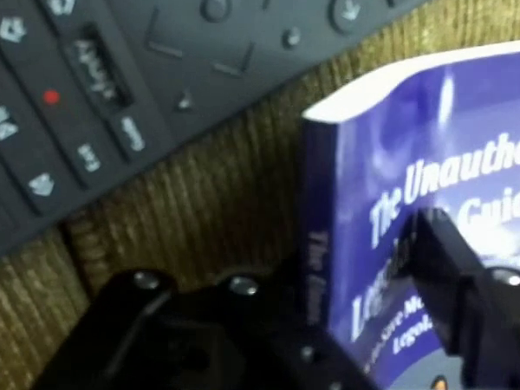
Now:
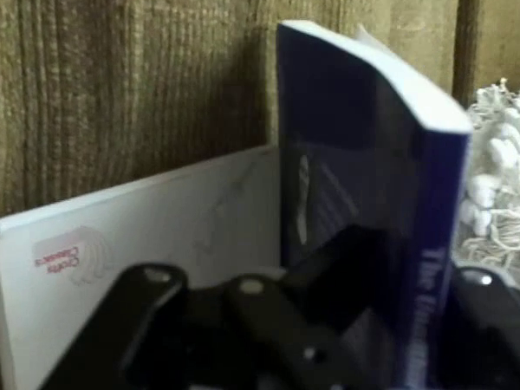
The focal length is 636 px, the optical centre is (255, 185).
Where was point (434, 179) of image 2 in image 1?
moved
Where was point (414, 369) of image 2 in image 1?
on the gripper
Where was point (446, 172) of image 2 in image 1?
moved
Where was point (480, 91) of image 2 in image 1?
out of view
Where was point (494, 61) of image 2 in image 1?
out of view
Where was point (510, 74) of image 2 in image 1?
out of view
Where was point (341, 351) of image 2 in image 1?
on the gripper
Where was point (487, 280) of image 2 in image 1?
on the gripper
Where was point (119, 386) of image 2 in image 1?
on the gripper
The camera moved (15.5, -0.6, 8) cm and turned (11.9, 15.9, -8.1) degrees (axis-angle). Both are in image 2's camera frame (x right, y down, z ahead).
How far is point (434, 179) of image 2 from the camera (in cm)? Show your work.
Same point in image 1: it moved, so can't triangulate
Depth by eye ≈ 11.8 cm
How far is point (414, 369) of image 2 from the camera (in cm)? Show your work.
Same point in image 1: it moves with the camera, so can't triangulate
Depth by eye ≈ 9.3 cm
